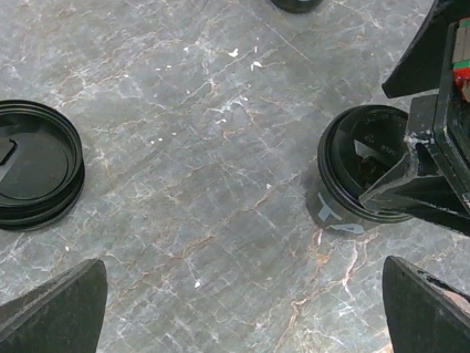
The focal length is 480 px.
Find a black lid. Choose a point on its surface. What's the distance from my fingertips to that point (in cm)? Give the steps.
Where the fingertips would meet: pixel (242, 268), depth ≈ 14.9 cm
Black lid: pixel (14, 159), depth ≈ 35.7 cm
Forward = object depth − fingertip depth = 35.7 − 14.9 = 20.8 cm
Right of the fingertips ≈ -17.3 cm
Down from the fingertips ≈ -5.5 cm
Distance = √(forward² + right² + down²) = √(20.8² + (-17.3)² + (-5.5)²) = 27.6 cm
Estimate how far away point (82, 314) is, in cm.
12.5
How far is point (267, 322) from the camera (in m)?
0.383
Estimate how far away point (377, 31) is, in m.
0.503
